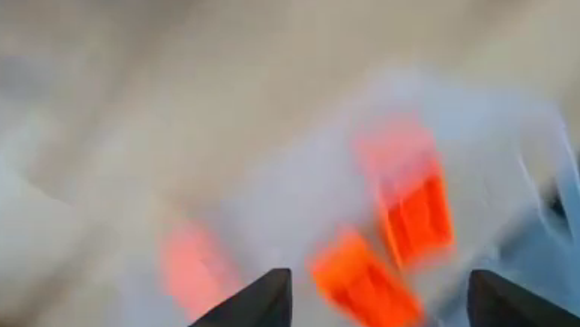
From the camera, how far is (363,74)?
0.219 m

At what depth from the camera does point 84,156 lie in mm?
207

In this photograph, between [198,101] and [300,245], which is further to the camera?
[300,245]

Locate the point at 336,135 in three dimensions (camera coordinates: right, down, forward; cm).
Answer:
(2.2, -1.3, 22.9)

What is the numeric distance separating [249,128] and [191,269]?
7.7 cm

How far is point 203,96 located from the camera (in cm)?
20.8

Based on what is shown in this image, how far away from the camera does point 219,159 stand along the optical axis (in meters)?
0.221

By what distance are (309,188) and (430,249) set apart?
8.8 centimetres

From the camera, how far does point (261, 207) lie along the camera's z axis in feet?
0.774

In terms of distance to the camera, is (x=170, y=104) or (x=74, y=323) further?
(x=74, y=323)

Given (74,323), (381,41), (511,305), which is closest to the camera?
(511,305)

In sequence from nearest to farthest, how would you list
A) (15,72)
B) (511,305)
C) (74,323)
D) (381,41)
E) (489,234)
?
(511,305)
(15,72)
(381,41)
(74,323)
(489,234)

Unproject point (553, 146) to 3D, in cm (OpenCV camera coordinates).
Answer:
(15.1, -1.0, 26.4)

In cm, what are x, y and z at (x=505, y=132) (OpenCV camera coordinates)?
(11.6, -1.7, 25.2)

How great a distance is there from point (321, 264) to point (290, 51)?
0.114m

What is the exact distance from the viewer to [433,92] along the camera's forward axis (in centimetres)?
23.1

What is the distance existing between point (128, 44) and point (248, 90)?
48 mm

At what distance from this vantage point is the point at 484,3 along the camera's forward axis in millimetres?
218

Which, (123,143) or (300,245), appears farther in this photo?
(300,245)

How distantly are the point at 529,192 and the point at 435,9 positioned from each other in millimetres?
130

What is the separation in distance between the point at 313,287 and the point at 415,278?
6.4cm

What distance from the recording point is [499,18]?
0.732ft

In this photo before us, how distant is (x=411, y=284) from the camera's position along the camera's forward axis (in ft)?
0.920
